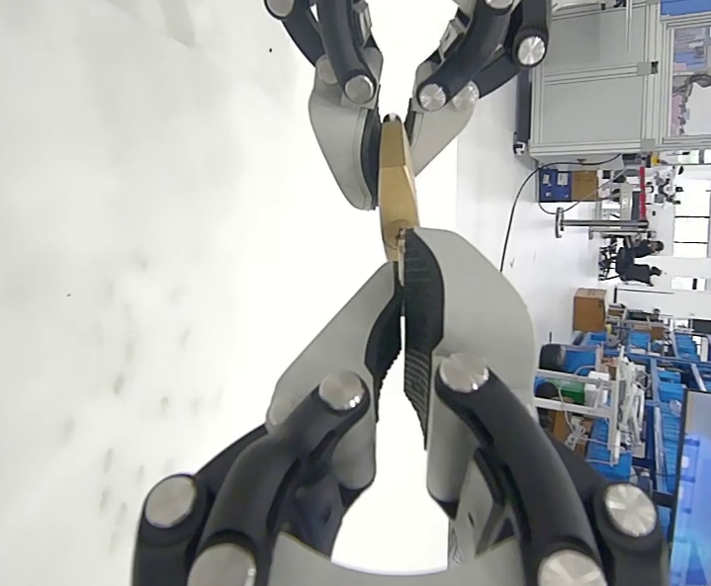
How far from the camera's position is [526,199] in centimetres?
347.2

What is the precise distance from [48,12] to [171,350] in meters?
0.134

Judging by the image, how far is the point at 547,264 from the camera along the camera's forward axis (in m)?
4.227

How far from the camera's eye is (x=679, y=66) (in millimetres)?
2673

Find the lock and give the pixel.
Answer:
[397, 188]

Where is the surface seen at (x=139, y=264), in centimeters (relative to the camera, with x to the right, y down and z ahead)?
(-8.6, -1.2, 19.0)

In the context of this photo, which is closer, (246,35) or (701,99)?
(246,35)

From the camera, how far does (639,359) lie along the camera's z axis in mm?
5237

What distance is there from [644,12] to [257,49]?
132.10 inches

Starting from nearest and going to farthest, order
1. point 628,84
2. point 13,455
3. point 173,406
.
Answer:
point 13,455 < point 173,406 < point 628,84

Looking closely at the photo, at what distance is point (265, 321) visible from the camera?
0.828 ft

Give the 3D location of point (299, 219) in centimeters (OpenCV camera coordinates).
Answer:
(-3.1, -4.3, 26.7)

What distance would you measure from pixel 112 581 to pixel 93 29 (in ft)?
0.707

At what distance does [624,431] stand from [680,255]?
15.202 feet

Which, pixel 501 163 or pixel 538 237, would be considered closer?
pixel 501 163

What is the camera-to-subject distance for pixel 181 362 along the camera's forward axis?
0.692 feet

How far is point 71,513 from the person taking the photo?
0.582 feet

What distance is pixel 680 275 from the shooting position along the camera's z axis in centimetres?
625.6
